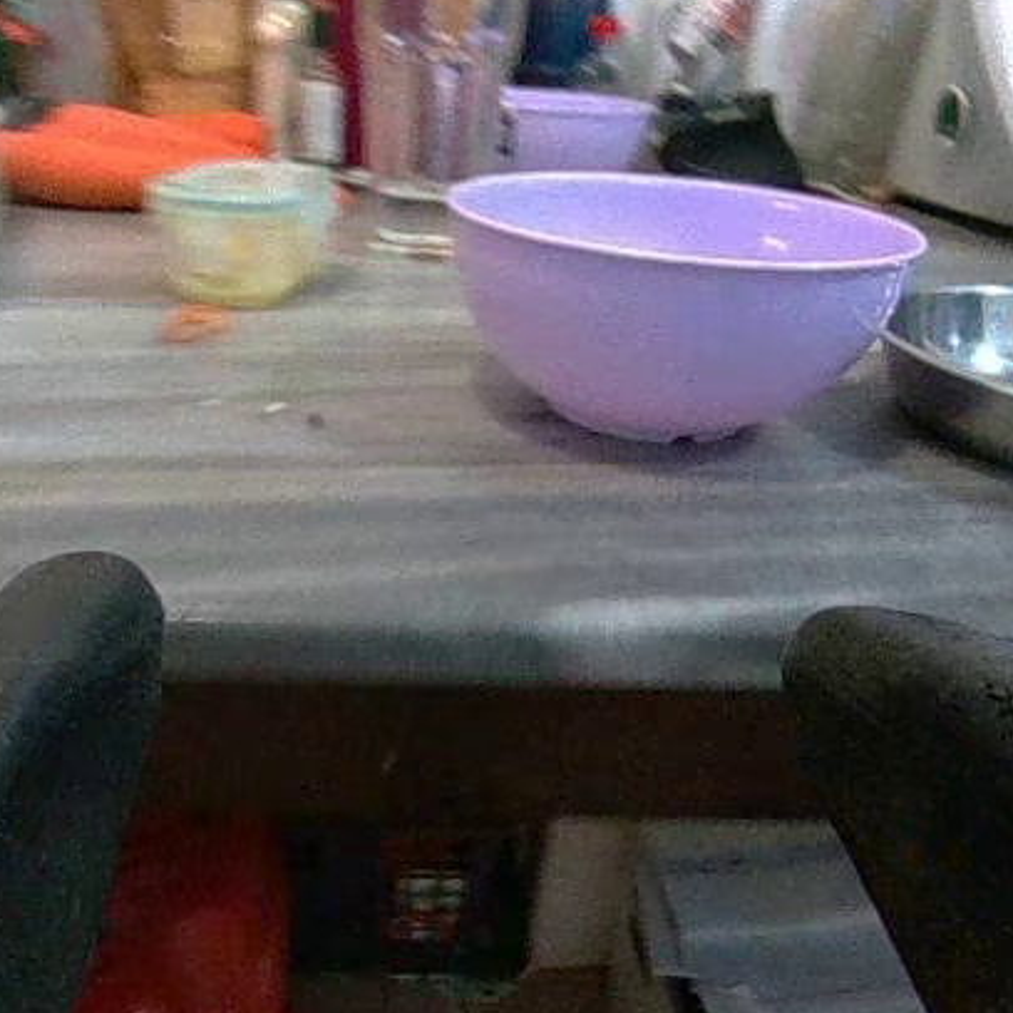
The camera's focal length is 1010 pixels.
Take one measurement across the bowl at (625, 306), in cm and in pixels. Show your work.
Real size ≈ 11.8 cm
Endpoints: (467, 293), (882, 327)
Size in the image = sqrt((882 - 467)^2 + (327 - 293)^2) = 416 px
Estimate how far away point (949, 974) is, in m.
0.08
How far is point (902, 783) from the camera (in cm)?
8.3
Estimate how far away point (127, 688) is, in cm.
8.9
